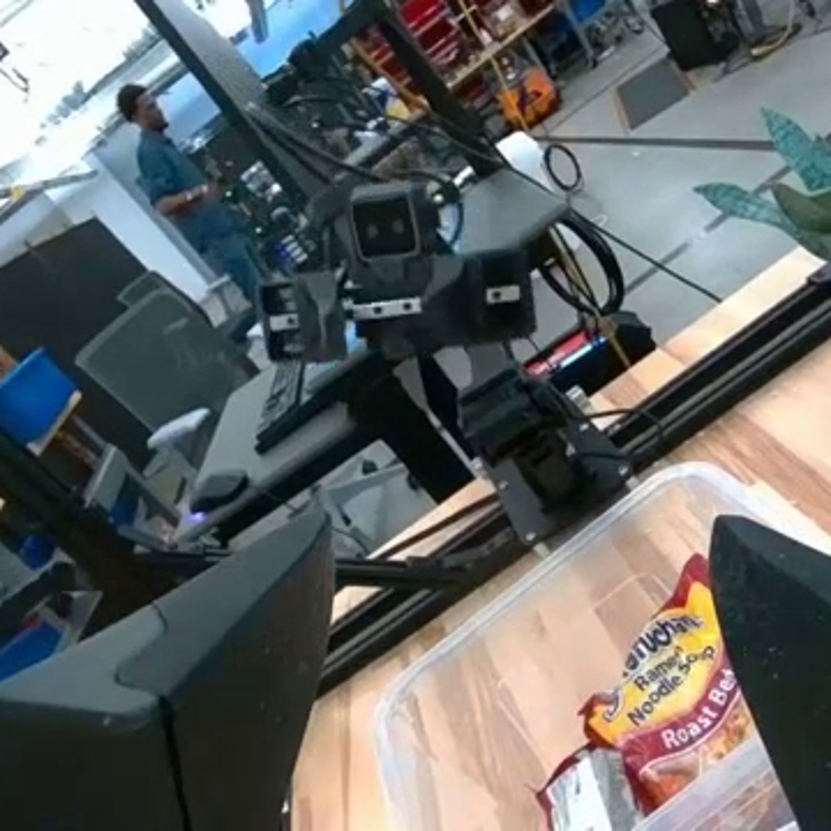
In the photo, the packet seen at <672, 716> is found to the right of the gripper.
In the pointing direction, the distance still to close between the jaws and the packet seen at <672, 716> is 0.226 meters.
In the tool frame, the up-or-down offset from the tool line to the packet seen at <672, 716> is 0.237 meters down.
